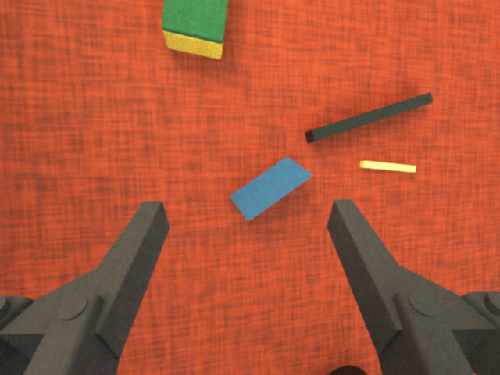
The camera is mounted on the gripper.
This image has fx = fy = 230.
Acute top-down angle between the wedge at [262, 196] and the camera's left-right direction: 34 degrees
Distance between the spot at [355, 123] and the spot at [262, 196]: 0.157m
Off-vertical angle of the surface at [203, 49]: 0 degrees
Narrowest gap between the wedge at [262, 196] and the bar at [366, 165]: 0.093m
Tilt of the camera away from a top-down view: 12 degrees
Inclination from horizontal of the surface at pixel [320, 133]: 0 degrees
